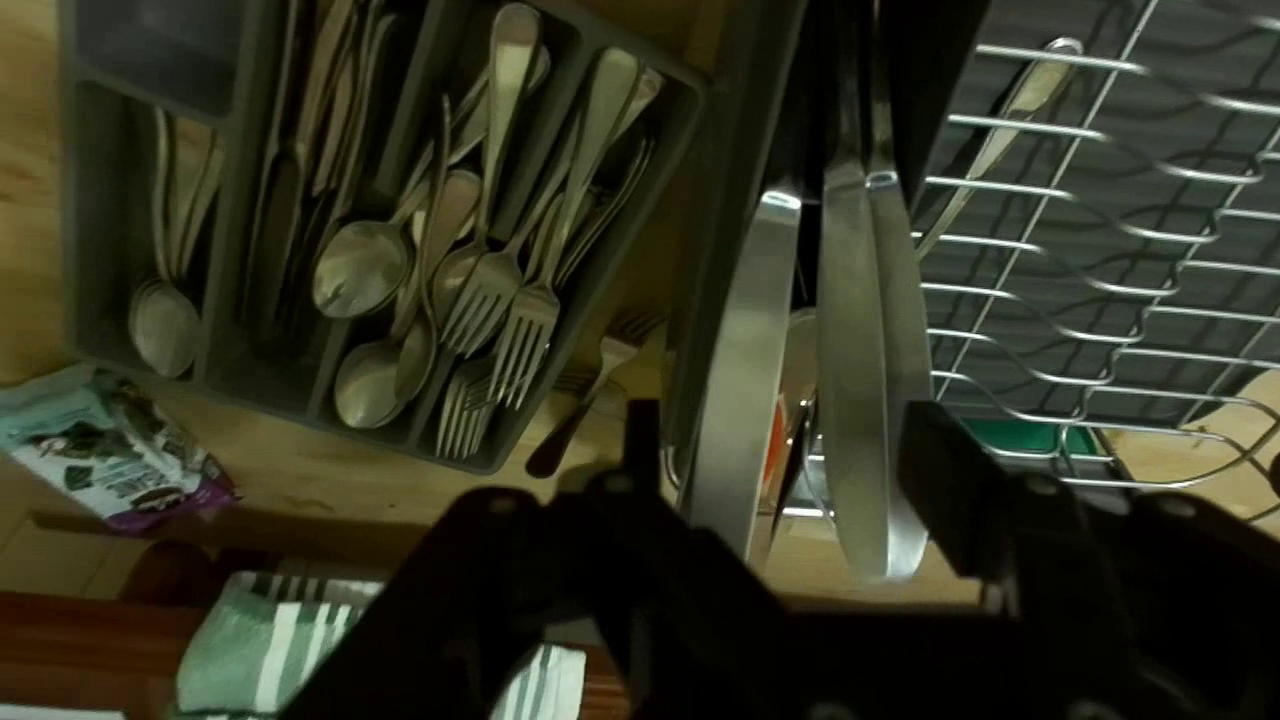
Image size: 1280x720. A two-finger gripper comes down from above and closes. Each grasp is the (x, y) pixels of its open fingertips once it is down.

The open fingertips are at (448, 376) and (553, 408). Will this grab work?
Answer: No

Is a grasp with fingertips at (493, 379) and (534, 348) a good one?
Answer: No

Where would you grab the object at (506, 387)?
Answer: [[475, 356], [551, 382]]

